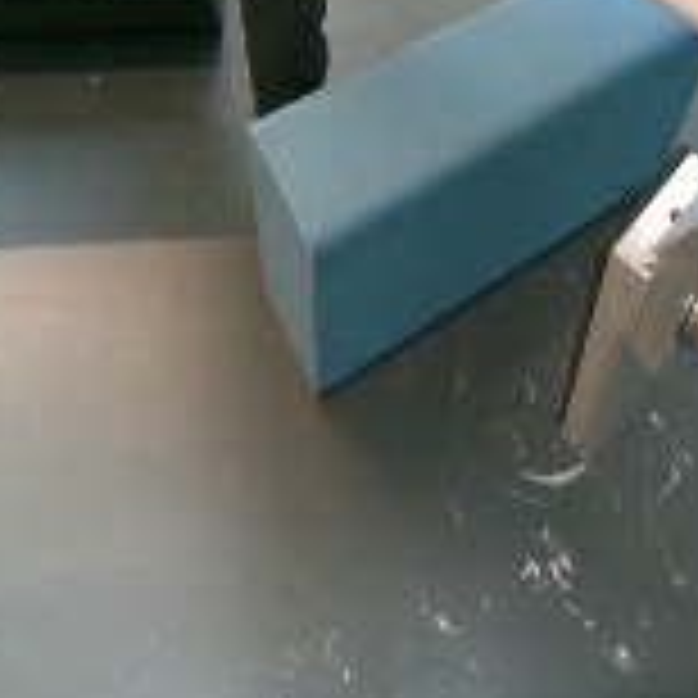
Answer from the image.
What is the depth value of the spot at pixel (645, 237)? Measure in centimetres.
10.5
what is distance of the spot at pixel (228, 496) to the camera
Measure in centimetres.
14.4
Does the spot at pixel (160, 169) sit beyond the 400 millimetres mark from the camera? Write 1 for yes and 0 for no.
0
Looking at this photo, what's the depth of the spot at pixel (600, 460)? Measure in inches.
5.8
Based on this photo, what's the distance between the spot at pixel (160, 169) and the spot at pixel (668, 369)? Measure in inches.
5.0
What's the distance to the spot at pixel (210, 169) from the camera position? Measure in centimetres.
17.9
